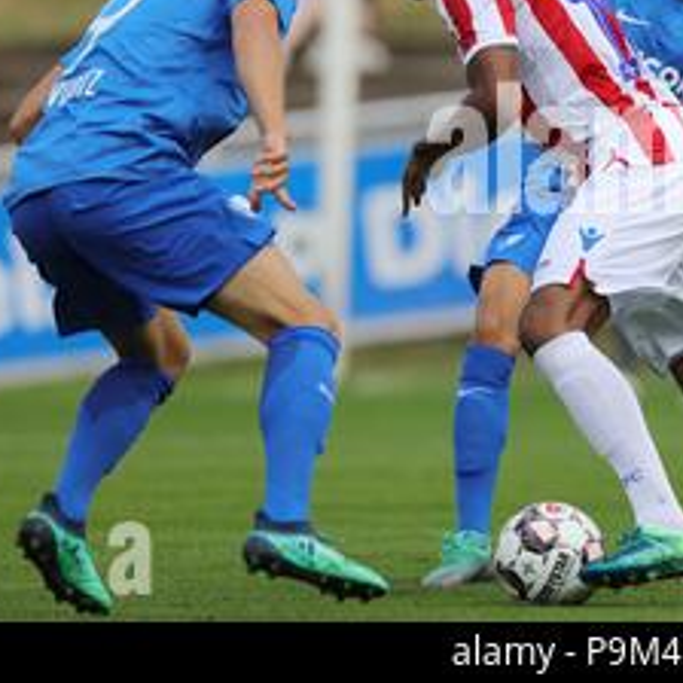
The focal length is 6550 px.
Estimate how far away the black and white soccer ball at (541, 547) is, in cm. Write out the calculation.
Edges: (493, 553), (604, 553)
Physical size ≈ 29.1 cm
Apparent size = 604 − 493 = 111 px
Depth = focal length × physical size / apparent size = 6550 × 29.1 / 111 = 1717.2 cm
